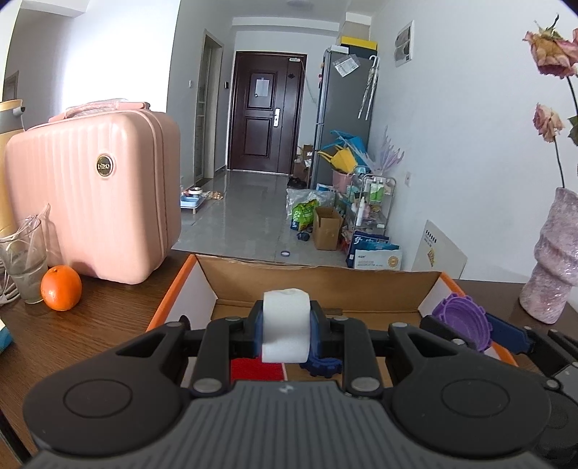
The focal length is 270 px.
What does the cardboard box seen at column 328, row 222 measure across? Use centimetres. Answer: 22.4 centimetres.
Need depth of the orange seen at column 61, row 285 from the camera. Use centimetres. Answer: 24.9 centimetres.
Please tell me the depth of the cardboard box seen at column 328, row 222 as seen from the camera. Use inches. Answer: 82.4 inches.
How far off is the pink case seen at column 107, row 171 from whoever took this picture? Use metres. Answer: 0.253 metres.
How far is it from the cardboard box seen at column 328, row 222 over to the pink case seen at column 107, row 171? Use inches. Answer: 75.3 inches.
